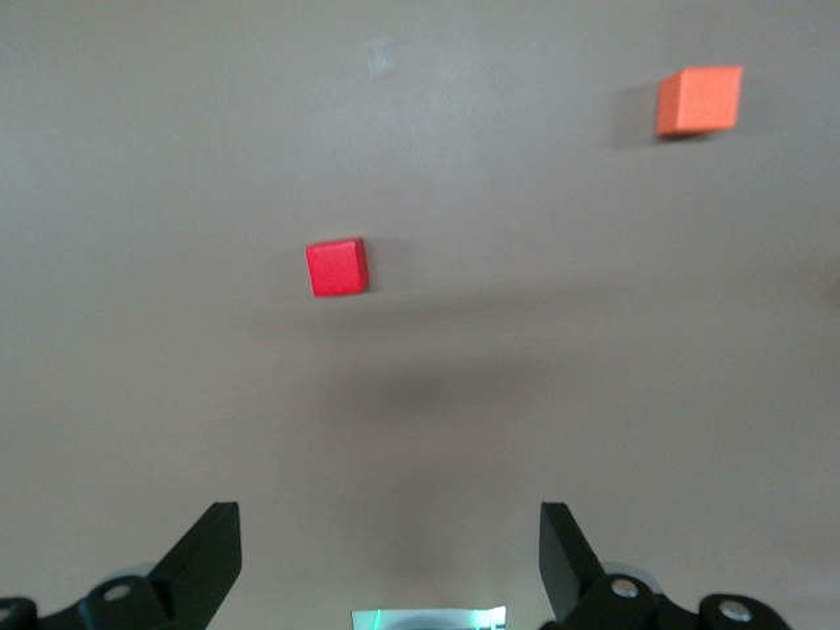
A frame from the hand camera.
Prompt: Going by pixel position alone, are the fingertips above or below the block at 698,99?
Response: below

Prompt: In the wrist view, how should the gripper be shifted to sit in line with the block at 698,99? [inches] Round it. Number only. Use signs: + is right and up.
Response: 10, 9

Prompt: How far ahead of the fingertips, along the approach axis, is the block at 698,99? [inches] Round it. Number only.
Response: 12

